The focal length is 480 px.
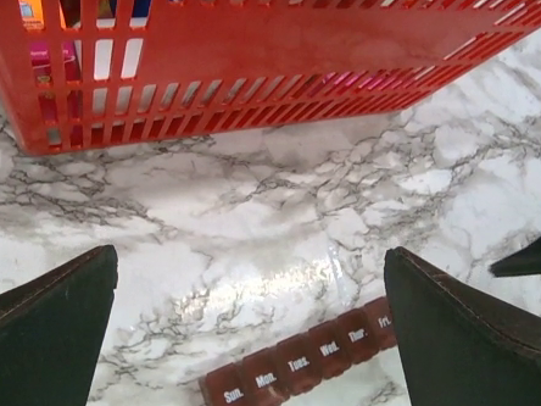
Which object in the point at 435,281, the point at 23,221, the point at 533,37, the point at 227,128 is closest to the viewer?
the point at 435,281

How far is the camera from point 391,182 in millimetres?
483

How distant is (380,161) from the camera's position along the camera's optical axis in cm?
48.7

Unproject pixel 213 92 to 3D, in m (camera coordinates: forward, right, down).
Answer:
(0.327, -0.039, -0.076)

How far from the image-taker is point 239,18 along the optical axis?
0.244 metres

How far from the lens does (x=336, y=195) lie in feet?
1.476

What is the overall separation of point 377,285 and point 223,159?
0.585 feet

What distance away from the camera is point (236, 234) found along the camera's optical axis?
0.395 meters

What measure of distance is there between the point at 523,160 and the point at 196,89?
44.7 cm

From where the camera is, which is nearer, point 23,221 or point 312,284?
point 23,221

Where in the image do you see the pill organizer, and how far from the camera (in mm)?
[302,368], 352 mm

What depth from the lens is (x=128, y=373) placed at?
0.327m

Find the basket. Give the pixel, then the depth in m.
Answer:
(241, 57), 0.286 m

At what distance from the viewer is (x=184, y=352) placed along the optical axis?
34.6cm

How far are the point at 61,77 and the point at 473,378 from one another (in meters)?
0.239

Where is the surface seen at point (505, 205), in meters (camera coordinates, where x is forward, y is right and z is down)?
(0.538, 0.266, 0.003)

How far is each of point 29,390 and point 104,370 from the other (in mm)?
244

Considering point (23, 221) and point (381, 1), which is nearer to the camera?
point (381, 1)

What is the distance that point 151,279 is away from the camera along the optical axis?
0.355 meters
